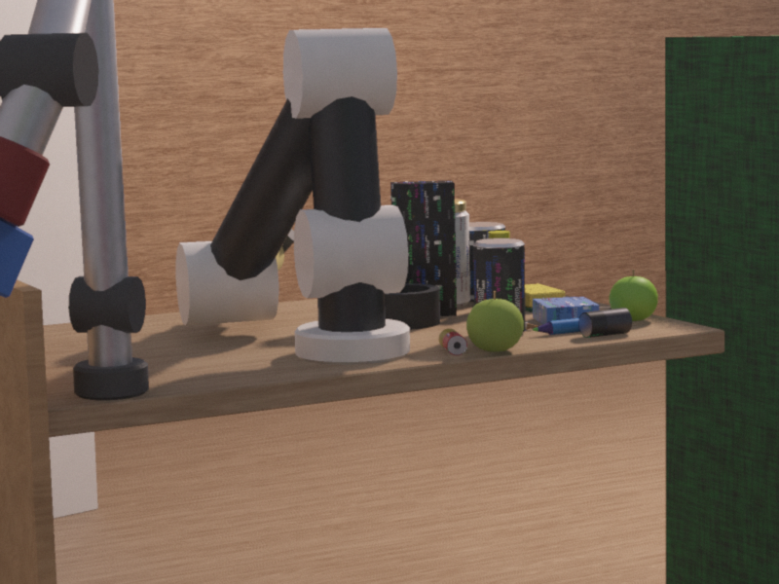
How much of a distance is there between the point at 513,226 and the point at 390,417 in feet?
3.731

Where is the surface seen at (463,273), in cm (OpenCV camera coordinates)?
(10.5, -2.6, 253.8)

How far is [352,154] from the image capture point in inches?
83.90

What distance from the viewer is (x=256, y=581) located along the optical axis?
364.5 centimetres

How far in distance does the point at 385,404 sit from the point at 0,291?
3.853m

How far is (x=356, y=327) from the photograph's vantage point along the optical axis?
214.5 cm

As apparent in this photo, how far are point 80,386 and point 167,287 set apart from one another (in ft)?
10.605

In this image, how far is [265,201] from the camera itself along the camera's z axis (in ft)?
7.283

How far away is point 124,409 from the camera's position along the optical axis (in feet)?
6.372

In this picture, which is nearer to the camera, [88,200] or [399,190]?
[88,200]

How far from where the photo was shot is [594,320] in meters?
2.256

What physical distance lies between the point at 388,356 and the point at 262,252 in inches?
9.49

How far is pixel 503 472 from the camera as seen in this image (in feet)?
14.737

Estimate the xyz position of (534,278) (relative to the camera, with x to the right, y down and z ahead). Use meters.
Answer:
(0.499, -0.045, 6.135)

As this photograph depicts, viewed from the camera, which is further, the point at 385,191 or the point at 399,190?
the point at 385,191

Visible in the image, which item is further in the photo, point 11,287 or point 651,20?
point 651,20

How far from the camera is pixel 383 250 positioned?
2.128m
